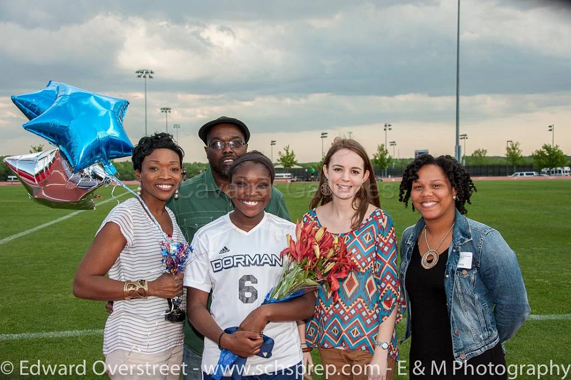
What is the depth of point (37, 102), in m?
3.080
